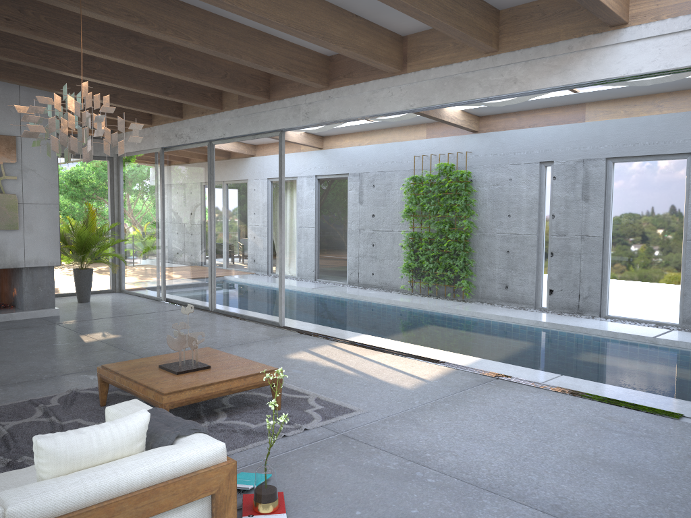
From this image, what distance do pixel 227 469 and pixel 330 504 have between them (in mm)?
772

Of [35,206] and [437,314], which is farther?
[437,314]

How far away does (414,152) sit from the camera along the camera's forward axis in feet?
38.9

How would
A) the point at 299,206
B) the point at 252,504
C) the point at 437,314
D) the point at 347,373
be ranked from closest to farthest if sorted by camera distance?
the point at 252,504 < the point at 347,373 < the point at 437,314 < the point at 299,206

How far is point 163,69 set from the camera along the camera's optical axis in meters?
7.04

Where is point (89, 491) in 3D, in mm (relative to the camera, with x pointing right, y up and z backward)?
(-1023, -928, -2390)

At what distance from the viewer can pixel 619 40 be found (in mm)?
4842

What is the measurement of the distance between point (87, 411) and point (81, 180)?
7774 millimetres

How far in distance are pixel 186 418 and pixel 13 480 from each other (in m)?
1.79

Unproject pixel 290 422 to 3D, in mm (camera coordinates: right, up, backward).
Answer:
(-415, -1236, -4519)

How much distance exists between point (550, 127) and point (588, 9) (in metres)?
5.46

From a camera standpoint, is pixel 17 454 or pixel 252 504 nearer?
pixel 252 504

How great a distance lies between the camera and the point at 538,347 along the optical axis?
7.55m

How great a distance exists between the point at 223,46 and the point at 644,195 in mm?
6414

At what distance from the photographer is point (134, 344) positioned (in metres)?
7.26

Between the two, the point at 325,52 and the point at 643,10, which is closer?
the point at 643,10

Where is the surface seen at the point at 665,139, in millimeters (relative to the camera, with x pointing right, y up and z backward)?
(4585, 1705, -8569)

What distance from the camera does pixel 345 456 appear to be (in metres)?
3.94

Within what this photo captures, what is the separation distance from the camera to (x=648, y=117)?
8.72 metres

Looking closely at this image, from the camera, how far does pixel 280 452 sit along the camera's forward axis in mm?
4008

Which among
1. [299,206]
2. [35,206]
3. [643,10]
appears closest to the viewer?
[643,10]

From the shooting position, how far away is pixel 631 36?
188 inches

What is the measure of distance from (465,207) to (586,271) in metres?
2.45
